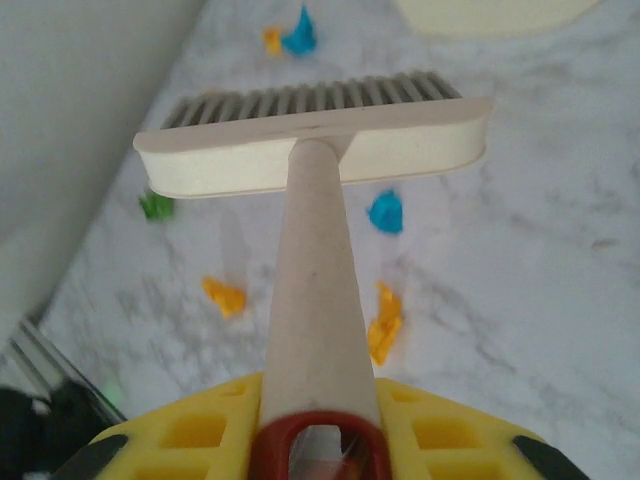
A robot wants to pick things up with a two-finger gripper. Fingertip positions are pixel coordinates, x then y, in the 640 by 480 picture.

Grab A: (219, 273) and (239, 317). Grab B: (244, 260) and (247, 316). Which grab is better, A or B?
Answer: A

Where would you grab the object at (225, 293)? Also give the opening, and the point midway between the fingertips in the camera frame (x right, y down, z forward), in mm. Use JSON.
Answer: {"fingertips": [[215, 270], [237, 325]], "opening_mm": 78, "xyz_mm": [-101, 58, 426]}

